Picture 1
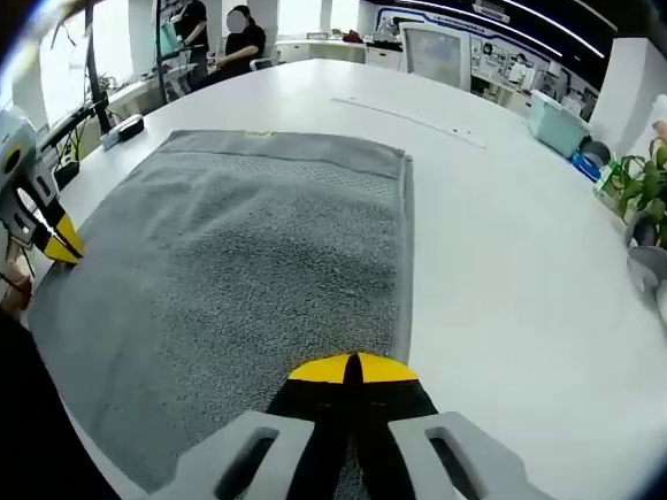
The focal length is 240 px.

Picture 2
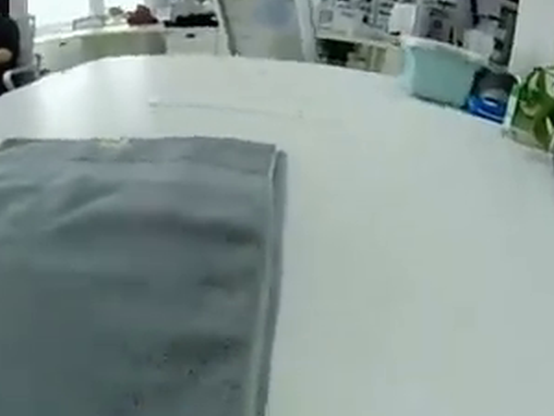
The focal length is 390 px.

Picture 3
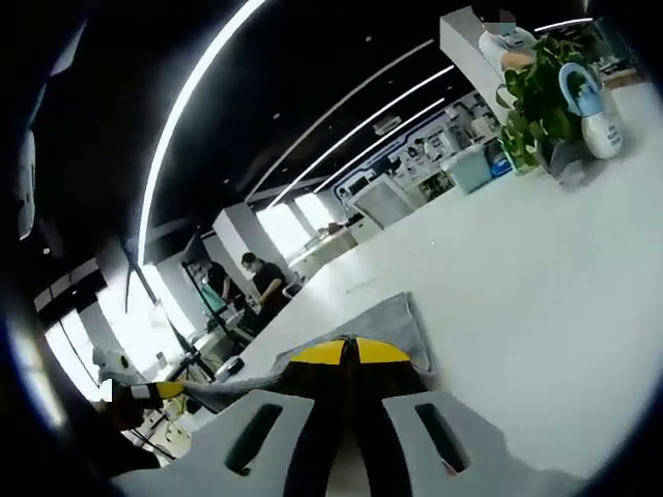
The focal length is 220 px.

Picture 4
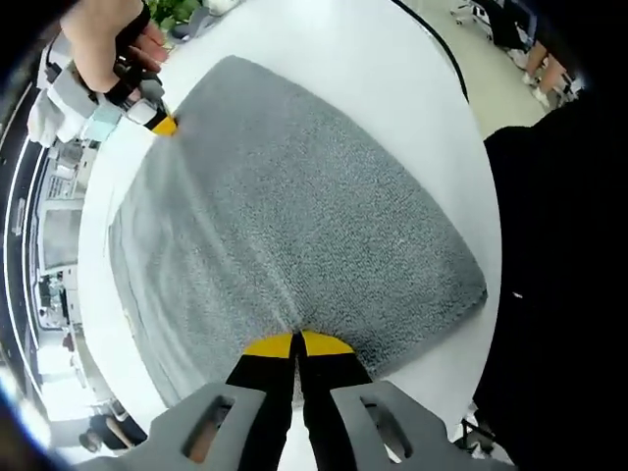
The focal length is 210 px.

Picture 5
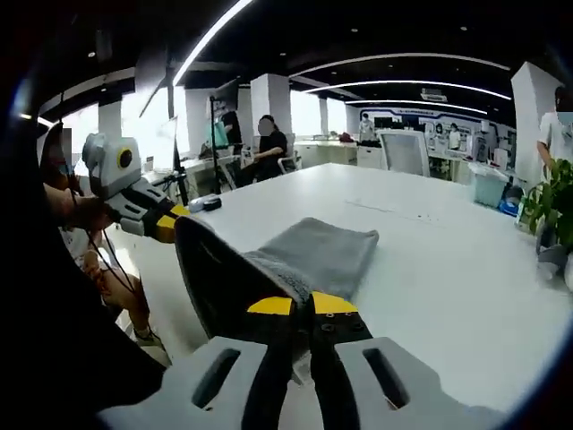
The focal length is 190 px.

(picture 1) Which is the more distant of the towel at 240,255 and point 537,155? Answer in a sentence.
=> The farther one is point 537,155.
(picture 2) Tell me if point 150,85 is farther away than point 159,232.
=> yes
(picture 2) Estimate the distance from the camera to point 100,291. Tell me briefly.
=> Roughly 19.5 cm.
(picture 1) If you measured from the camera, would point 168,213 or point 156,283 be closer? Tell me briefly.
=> Point 156,283, it seems.
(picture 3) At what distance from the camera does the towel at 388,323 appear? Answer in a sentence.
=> It's roughly 33.9 cm from the lens.
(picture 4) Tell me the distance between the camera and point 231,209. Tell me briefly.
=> 14.1 cm or so.
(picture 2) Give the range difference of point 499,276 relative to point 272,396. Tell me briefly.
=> Roughly 9.7 cm farther from the camera.
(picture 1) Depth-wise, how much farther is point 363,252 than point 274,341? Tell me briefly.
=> Around 4.0 cm deeper.
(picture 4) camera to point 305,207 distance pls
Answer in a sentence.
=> I'd say 12.1 cm.
